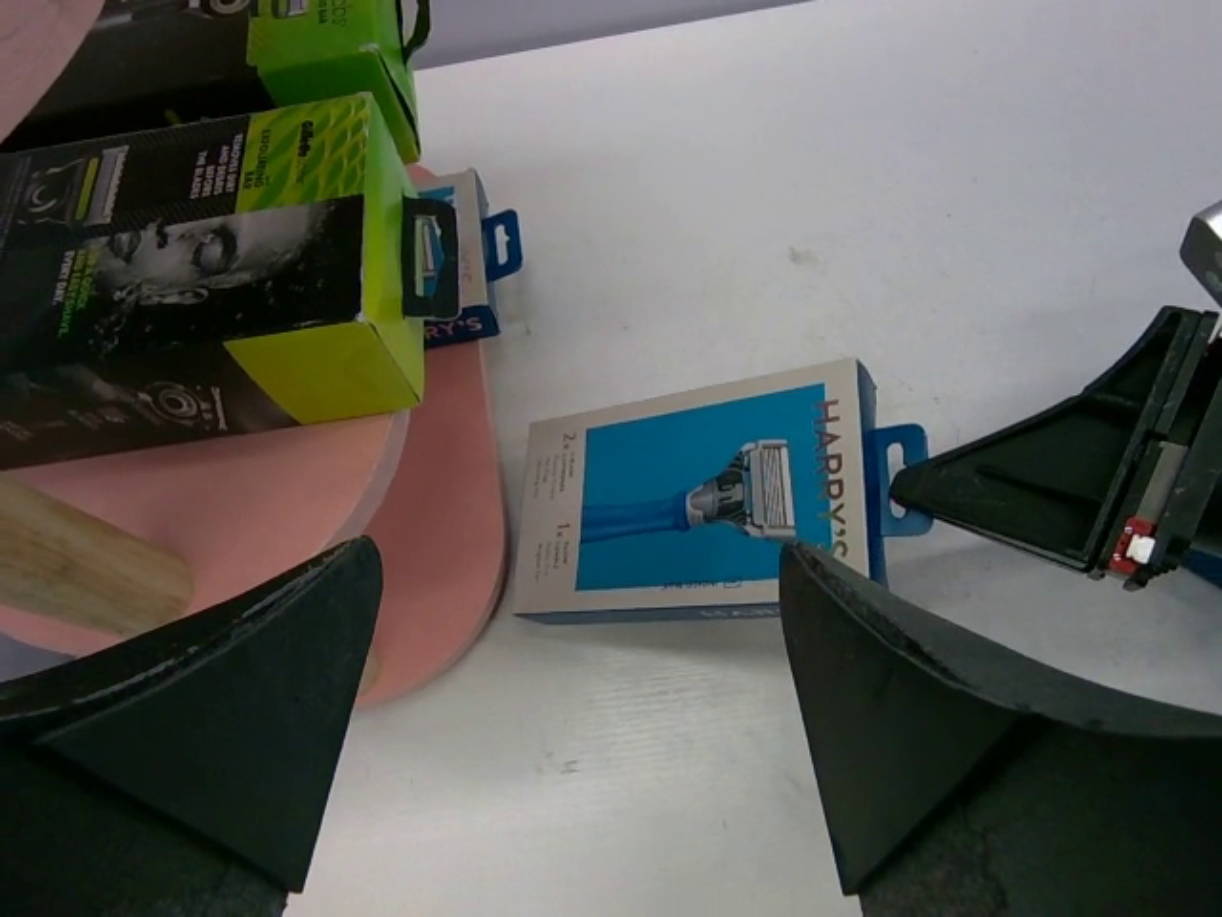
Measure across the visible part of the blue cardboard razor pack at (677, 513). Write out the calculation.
Real size ≈ 19.1 cm
Endpoints: (520, 546), (887, 471)
Size in pixels = √((887 - 520)² + (546 - 471)²) = 375 px
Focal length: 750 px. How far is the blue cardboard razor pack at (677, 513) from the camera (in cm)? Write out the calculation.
Depth = focal length × real size / size in pixels = 750 × 19.1 / 375 = 38.2 cm
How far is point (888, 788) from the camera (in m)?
0.093
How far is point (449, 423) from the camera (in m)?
0.455
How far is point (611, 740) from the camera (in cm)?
39.7
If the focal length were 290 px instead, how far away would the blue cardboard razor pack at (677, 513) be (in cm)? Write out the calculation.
Depth = focal length × real size / size in pixels = 290 × 19.1 / 375 = 14.8 cm
